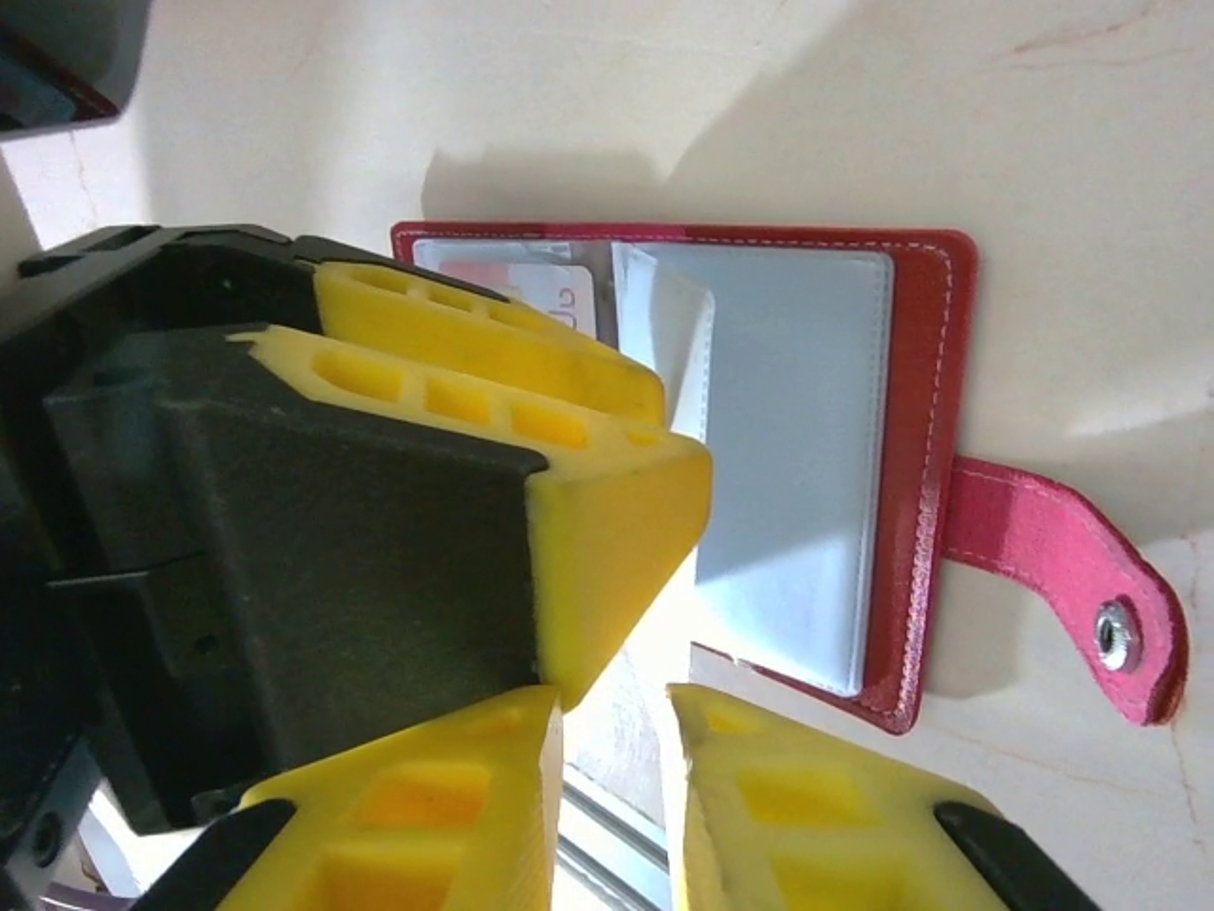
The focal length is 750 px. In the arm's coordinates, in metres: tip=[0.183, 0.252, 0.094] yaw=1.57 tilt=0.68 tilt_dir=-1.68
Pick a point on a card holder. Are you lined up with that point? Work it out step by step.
Card holder: at (1013, 522)
Where the gripper would land if lowered straight down: (855, 509)
Error right in the picture ~ 0.028 m
Error up in the picture ~ 0.005 m
Picture right, in the arm's axes = (cos(yaw), sin(yaw)) = (cos(1.57), sin(1.57)) = (0.001, 1.000)
Picture up, in the arm's axes = (-sin(yaw), cos(yaw)) = (-1.000, 0.001)
Move = error right * picture right + error up * picture up = 0.028 * (0.001, 1.000) + 0.005 * (-1.000, 0.001) = (-0.005, 0.028) m
Goal = tip + move = (0.183, 0.252) + (-0.005, 0.028) = (0.178, 0.280) m
Length of the move = sqrt((-0.005)**2 + 0.028**2) = 0.028 m
Lined up (within 0.02 m)? 0.028 >= 0.02, so no
